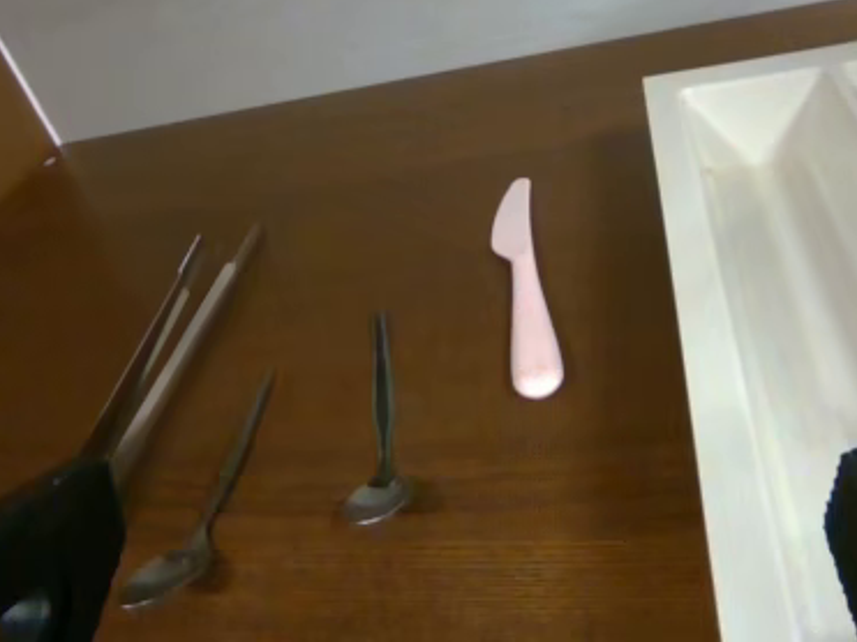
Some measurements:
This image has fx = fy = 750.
Determine whether the pale plastic knife is within 10 cm of the end-effector fingertips. no
Determine whether the large metal spoon at column 183, row 564 is within 40 cm of the end-effector fingertips. yes
